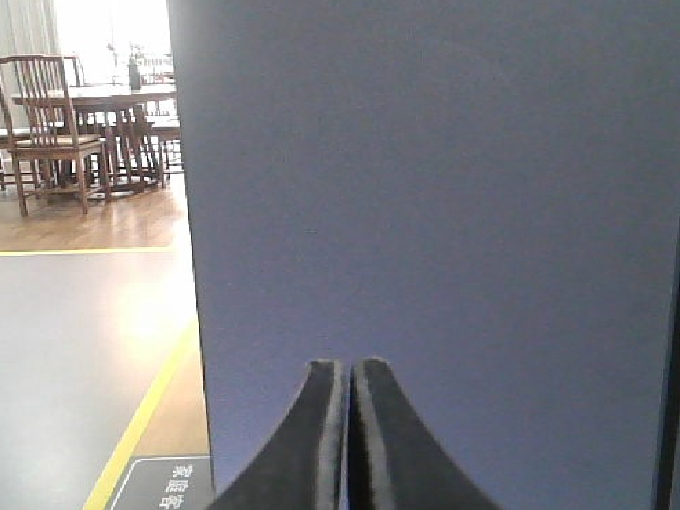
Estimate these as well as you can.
the door @ (x=460, y=163) camera range: 49.0 cm
point (x=401, y=33) z-depth: 46.2 cm
viewer distance to point (x=679, y=80): 47.1 cm
point (x=590, y=241) camera distance: 50.7 cm
distance point (x=520, y=149) to the door @ (x=460, y=163): 4.3 cm
dist point (x=590, y=241) to point (x=256, y=100): 26.6 cm
point (x=520, y=149) z-depth: 48.6 cm
distance from camera to point (x=570, y=7): 45.7 cm
